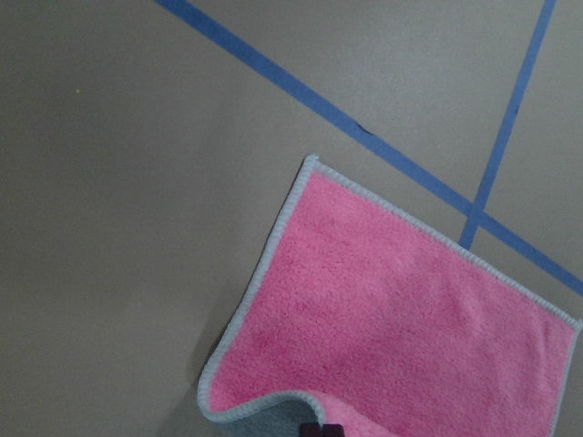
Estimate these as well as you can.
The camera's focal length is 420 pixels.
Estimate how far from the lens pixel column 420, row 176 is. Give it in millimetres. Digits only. 264
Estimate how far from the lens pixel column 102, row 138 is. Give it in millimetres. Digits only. 200
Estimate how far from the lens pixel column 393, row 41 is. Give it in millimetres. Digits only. 261
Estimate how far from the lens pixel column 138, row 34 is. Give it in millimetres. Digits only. 207
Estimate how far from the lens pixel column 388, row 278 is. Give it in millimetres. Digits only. 249
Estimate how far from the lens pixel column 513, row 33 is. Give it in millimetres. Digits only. 299
